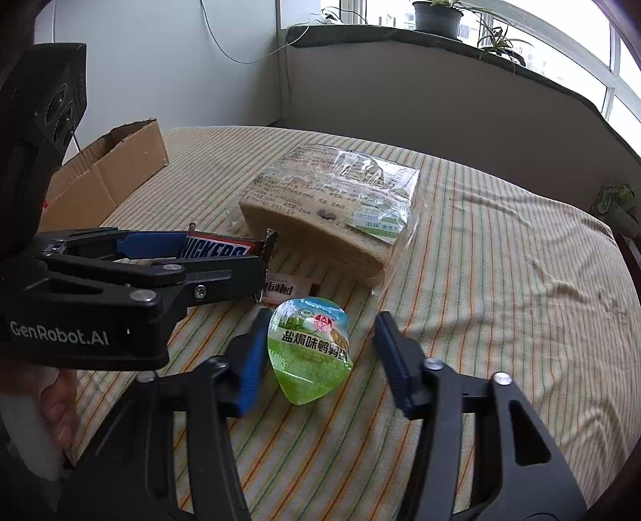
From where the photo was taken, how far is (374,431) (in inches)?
3.35

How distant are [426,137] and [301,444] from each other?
69.9 cm

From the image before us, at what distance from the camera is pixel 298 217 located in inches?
5.33

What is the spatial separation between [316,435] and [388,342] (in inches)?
2.04

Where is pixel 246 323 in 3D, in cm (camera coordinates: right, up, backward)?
(-3.9, -3.7, -12.2)

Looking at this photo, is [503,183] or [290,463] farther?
[503,183]

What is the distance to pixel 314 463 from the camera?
76 millimetres

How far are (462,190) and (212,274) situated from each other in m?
0.227

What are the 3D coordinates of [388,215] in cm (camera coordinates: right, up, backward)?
(3.6, 2.1, -12.9)

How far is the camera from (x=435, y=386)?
0.210 ft

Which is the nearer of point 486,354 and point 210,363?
point 210,363

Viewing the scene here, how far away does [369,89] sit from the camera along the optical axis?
54.9 cm

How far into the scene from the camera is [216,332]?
11.8 cm

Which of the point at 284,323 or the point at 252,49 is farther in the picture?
the point at 252,49

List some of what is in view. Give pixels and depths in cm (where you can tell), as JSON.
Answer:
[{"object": "open brown cardboard box", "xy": [108, 176]}, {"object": "green heart-shaped sealed snack cup", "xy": [309, 351], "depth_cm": 9.4}]

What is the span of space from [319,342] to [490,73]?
683mm

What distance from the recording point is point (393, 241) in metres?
0.124

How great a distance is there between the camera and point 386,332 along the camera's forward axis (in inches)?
3.82
